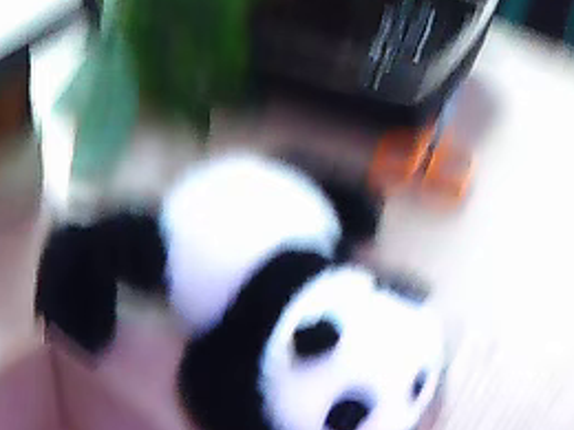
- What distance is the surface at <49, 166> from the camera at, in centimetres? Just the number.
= 55.2
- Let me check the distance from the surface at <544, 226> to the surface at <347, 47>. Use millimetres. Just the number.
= 149
